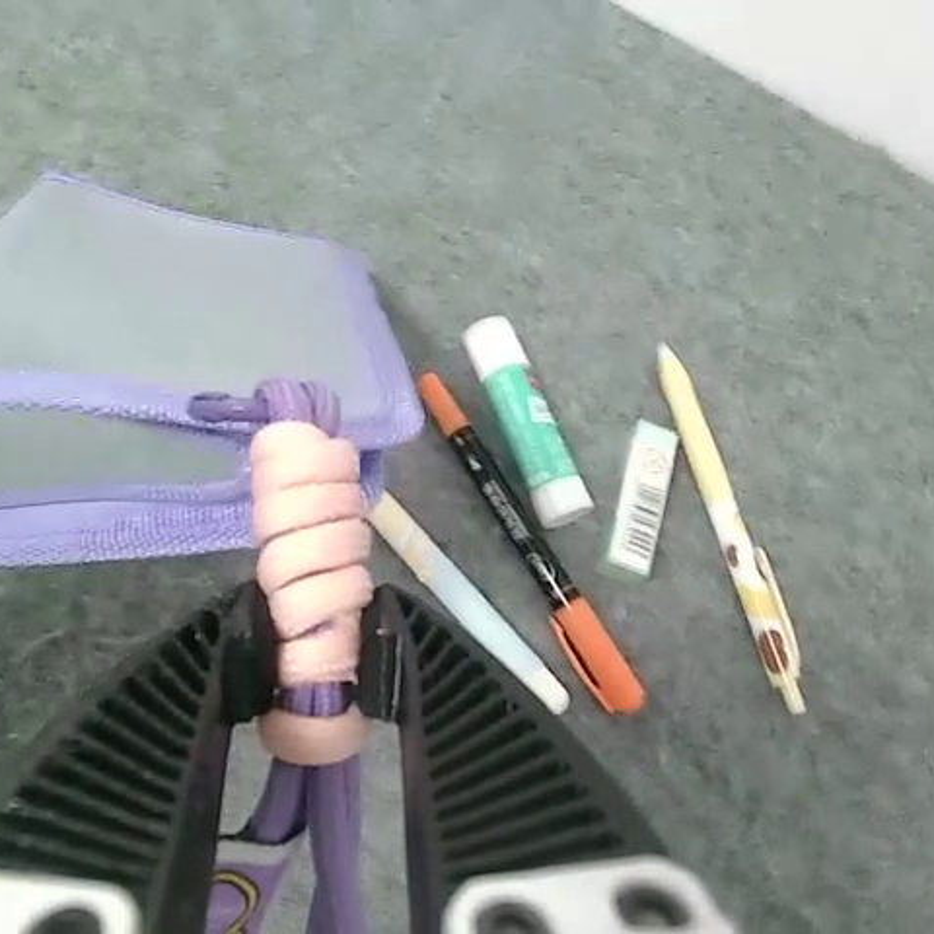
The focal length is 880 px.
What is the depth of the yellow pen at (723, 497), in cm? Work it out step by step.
Real span ≈ 14.5 cm
Edges: (667, 345), (802, 712)
Span in the image = √((802 - 667)² + (712 - 345)²) = 391 px
Distance = focal length · real span / span in the image = 880 · 14.5 / 391 = 32.6 cm
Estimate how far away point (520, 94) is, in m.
0.41
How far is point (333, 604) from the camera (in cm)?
12.7
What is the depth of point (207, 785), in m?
0.10
